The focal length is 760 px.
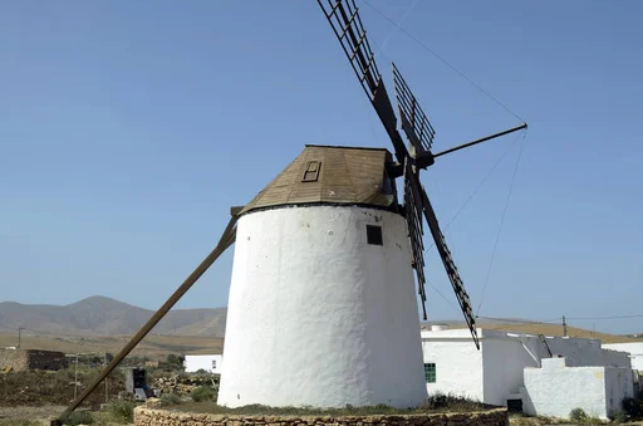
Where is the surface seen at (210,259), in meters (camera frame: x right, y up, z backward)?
(-2.66, -1.11, -18.13)

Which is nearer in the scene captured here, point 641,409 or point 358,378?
point 358,378

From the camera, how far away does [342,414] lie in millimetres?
13771

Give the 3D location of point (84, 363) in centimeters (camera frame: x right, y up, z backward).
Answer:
(-1421, -905, -4563)

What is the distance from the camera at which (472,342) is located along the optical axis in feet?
80.9

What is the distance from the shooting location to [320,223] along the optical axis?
15.3m

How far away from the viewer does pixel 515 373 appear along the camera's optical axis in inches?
1013

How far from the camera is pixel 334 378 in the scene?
14554 millimetres

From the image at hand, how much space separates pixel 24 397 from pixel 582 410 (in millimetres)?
19429

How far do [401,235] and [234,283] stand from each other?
375 centimetres

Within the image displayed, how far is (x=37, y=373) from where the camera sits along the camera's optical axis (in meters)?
36.0

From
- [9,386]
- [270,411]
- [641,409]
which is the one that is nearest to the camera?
[270,411]

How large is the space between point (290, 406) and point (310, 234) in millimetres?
3371

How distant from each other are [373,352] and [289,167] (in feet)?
15.5

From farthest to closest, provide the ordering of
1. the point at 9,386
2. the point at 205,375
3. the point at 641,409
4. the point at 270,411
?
the point at 205,375 → the point at 9,386 → the point at 641,409 → the point at 270,411

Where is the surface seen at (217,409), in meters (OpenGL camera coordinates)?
(-2.08, -3.93, -15.23)

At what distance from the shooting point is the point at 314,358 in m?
14.7

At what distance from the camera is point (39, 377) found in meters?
34.2

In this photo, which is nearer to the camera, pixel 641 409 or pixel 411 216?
pixel 411 216

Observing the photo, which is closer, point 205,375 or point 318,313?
point 318,313

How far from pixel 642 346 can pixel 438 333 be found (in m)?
15.0

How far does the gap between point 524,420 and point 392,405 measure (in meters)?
9.19

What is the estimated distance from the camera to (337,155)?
16.9 metres
